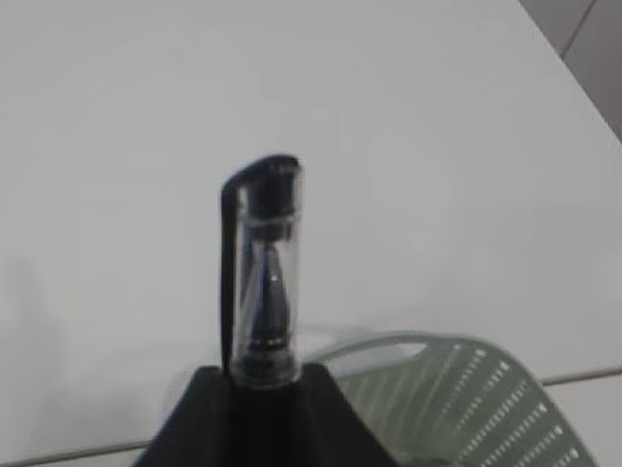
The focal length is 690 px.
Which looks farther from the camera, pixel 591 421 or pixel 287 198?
pixel 591 421

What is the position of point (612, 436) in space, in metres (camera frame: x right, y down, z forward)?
(0.175, 0.118, 0.419)

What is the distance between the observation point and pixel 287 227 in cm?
10.4

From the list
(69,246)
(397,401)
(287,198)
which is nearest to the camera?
(287,198)

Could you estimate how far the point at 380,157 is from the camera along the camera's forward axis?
1.738ft

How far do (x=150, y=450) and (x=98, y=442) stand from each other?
0.30 meters

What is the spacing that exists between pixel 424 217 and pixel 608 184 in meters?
0.16

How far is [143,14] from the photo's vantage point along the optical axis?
583 mm

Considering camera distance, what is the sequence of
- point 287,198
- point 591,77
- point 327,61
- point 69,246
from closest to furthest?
point 287,198, point 69,246, point 327,61, point 591,77

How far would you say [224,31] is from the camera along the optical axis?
0.59 metres

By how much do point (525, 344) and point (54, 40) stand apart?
0.42m

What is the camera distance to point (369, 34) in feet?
2.04

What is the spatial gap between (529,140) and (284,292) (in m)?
0.51

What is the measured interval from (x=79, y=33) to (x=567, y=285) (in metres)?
0.42

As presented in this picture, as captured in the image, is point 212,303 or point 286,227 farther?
point 212,303

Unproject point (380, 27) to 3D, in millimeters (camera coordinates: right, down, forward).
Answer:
(62, -185, 634)

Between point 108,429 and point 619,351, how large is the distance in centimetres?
32.0

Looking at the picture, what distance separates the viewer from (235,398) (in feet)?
0.35

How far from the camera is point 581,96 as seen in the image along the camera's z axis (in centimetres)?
62.2

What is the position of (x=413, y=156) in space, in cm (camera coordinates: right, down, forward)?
(7.8, -5.9, 53.8)

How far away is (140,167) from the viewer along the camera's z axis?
1.574 feet

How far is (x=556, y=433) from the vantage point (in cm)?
32.0

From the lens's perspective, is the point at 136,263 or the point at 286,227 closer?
the point at 286,227
